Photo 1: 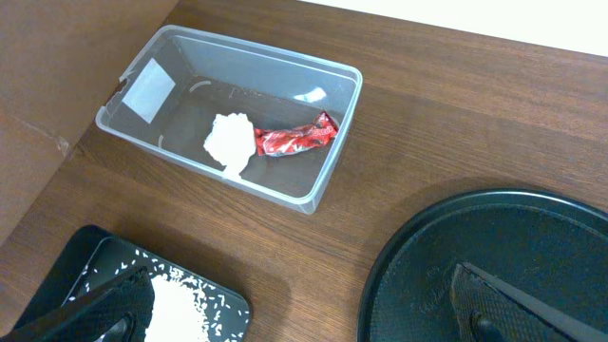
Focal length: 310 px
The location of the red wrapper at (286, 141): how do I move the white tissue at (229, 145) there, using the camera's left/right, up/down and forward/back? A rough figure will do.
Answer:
Right: 83 mm, then up: 4 mm, then back: 12 mm.
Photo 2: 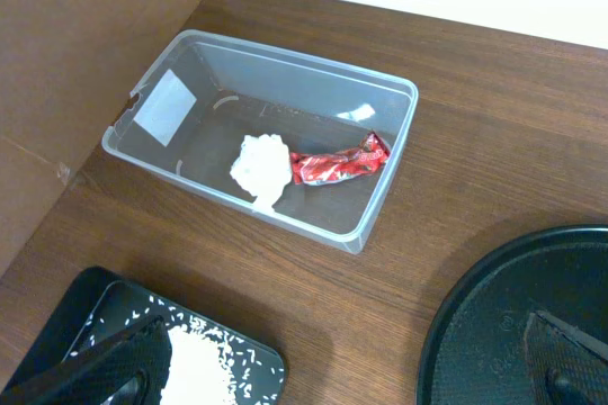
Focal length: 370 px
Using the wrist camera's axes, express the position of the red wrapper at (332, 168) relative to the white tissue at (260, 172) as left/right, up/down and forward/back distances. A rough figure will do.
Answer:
Right: 88 mm, then up: 4 mm, then back: 14 mm.
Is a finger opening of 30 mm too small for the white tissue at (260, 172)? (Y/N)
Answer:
Y.
